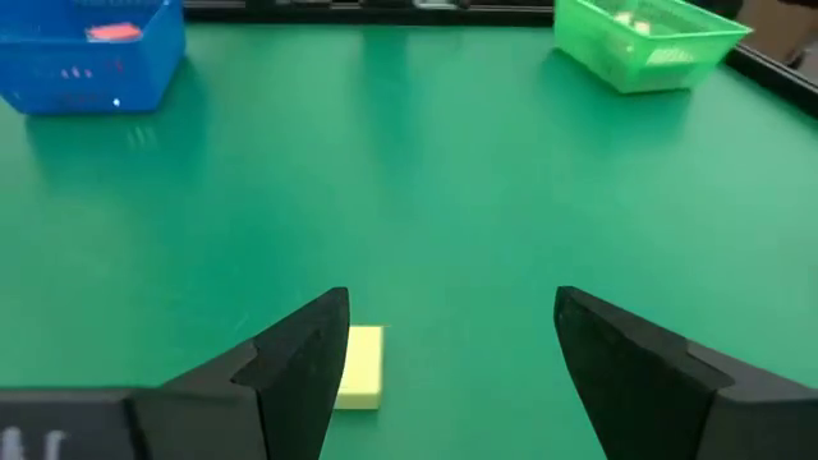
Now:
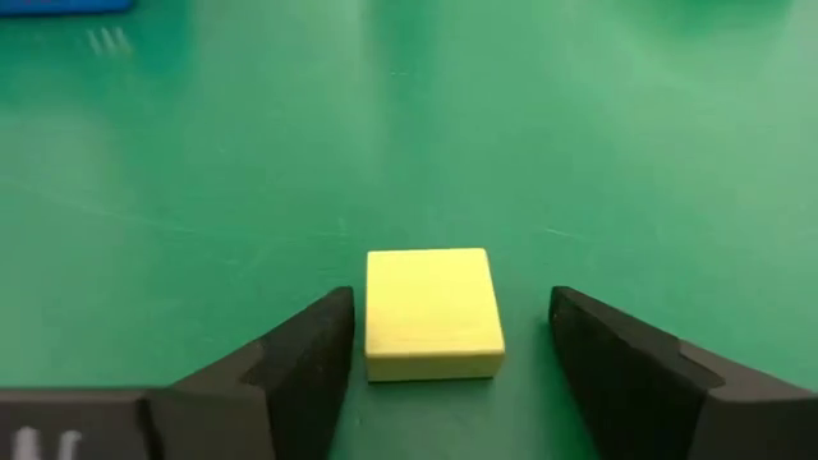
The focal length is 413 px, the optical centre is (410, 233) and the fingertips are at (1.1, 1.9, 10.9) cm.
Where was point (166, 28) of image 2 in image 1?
[186, 124]
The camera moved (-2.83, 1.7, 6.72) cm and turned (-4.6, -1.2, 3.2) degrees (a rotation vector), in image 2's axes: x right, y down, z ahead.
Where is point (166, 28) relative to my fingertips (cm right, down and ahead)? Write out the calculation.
Same point in image 1: (186, 124)
Lens distortion: small
Corrected for the turn = (186, 124) rotated by (4.6, 1.2, -3.2) degrees = (185, 102)
Disparity in y = 102 - 28 = 74 px
Pixels from centre = 102 - 233 = -131 px
Depth = (focal length * move down - pixels from centre * move ahead) / disparity = (413 * 1.7 - (-131) * 6.72) / 74 = (702.1 - (-880.32)) / 74 = 1582.42 / 74 = 21.4 cm
Right of the camera ~ -12.8 cm
Down from the camera ~ -10.7 cm
Offset = (right, down, depth) - fingertips = (-12.8, -10.7, 21.4) - (1.1, 1.9, 10.9) = (-13.9, -12.6, 10.5) cm
Between the fingers? no
